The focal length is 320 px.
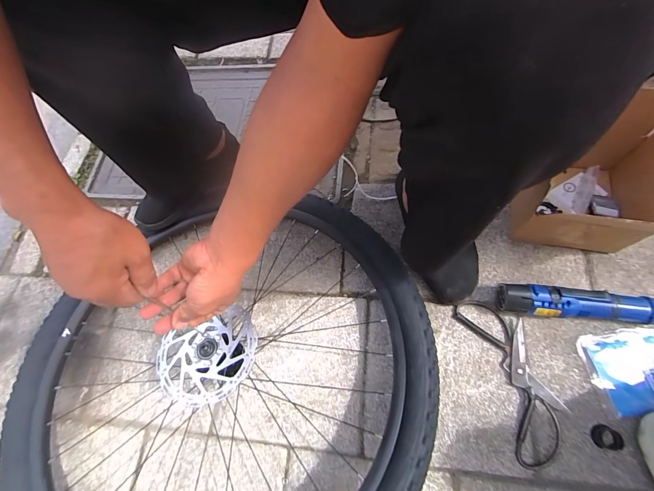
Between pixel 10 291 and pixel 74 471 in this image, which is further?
pixel 10 291

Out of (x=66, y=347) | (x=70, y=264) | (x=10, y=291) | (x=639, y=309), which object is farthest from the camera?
(x=10, y=291)

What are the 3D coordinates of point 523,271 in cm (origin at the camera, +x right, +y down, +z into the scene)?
(34.6, 4.5, 56.6)

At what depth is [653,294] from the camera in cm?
53.1

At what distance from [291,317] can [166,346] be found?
0.682ft

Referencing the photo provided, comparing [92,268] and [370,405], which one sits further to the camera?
[370,405]

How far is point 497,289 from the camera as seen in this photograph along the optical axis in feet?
1.812

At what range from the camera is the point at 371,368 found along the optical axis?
54.1cm

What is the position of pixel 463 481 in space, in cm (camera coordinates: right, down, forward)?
(19.7, 34.1, 46.4)

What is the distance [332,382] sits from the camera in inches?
21.25

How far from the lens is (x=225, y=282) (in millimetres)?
392

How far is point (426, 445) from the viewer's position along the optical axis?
41.4cm

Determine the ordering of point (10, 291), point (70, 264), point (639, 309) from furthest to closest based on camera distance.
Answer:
point (10, 291) → point (639, 309) → point (70, 264)

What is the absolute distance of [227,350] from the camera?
0.486m

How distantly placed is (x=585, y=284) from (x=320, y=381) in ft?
1.564

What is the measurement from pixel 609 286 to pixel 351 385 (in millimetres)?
462

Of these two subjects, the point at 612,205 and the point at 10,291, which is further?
the point at 10,291

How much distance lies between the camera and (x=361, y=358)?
0.550 m

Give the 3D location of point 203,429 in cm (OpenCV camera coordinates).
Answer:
(-20.5, 30.7, 53.6)

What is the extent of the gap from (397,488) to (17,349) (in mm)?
738

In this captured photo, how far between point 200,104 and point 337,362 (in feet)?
1.674

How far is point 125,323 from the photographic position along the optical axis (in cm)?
62.5

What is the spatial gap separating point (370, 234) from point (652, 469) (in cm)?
49.9
